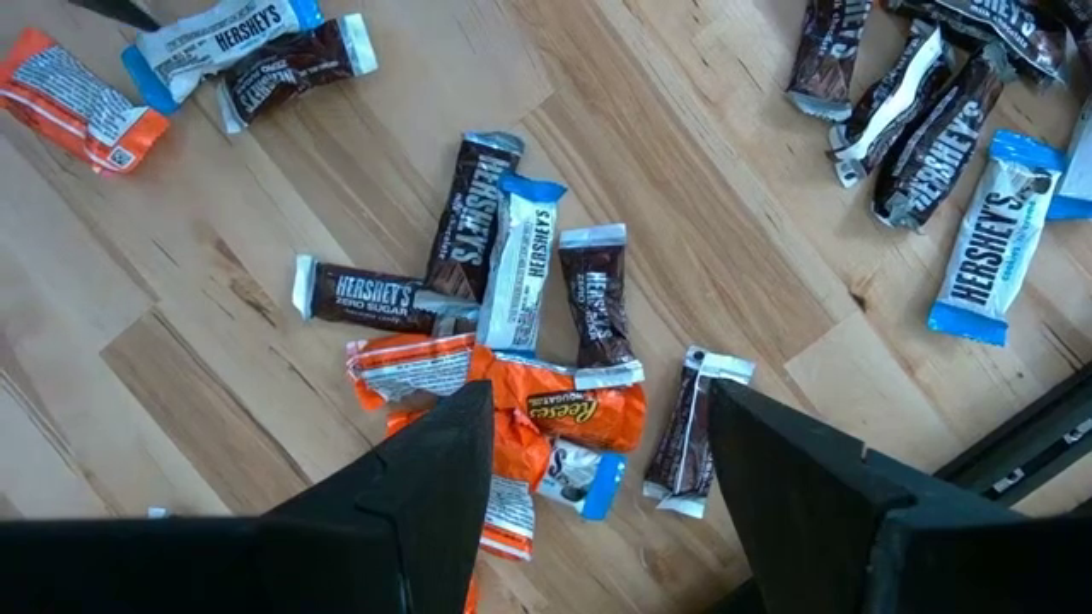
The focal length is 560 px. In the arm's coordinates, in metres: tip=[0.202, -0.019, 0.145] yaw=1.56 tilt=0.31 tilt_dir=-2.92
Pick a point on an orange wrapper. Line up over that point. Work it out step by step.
Orange wrapper: pixel (74, 110)
Spot straight below the gripper: (603, 330)
Offset right in the image ≈ -0.243 m
Offset up in the image ≈ 0.102 m
Image right, in the arm's axes = (cos(yaw), sin(yaw)) = (cos(1.56), sin(1.56)) = (0.011, 1.000)
Image up, in the arm's axes = (-sin(yaw), cos(yaw)) = (-1.000, 0.011)
Move = offset right * image right + offset up * image up = -0.243 * (0.011, 1.000) + 0.102 * (-1.000, 0.011) = (-0.105, -0.242) m
Target = tip + move = (0.202, -0.019) + (-0.105, -0.242) = (0.097, -0.261) m
Length of the move = sqrt((-0.105)^2 + (-0.242)^2) = 0.264 m
Lined up before moving (within 0.02 m)? 0.264 >= 0.02, so no
